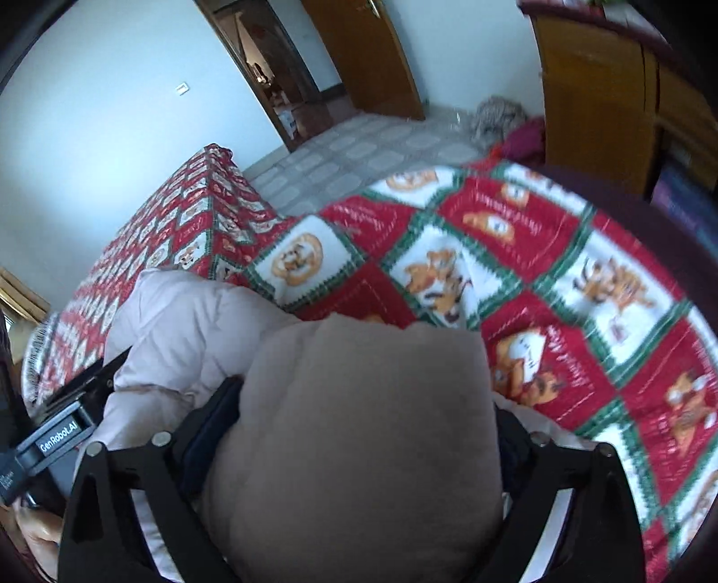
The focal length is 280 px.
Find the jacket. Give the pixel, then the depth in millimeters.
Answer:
(180, 332), 121 millimeters

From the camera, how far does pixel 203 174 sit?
26.36 inches

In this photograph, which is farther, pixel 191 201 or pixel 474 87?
pixel 474 87

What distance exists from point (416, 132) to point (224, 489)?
1.858 m

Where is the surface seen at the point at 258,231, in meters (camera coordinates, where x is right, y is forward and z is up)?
(-0.184, 0.515, 0.151)

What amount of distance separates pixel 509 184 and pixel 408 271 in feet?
0.389

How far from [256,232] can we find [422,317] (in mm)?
436

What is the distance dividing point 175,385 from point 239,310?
5.1cm

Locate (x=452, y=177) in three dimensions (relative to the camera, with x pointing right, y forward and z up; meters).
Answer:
(0.088, 0.210, 0.113)

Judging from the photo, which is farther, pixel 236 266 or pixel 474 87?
pixel 474 87

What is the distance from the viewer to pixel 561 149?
1.591 ft

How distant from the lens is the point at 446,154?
1.205 meters

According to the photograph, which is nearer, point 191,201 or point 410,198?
point 410,198

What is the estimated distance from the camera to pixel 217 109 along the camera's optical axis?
4.802 ft

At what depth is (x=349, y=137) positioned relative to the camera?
1.752 metres

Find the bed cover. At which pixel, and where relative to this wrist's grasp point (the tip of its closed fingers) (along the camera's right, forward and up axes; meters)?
(561, 292), offset (0.130, 0.007, 0.046)

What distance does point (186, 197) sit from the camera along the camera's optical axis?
601 millimetres

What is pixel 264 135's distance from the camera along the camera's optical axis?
5.864ft

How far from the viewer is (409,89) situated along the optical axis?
54.25 inches
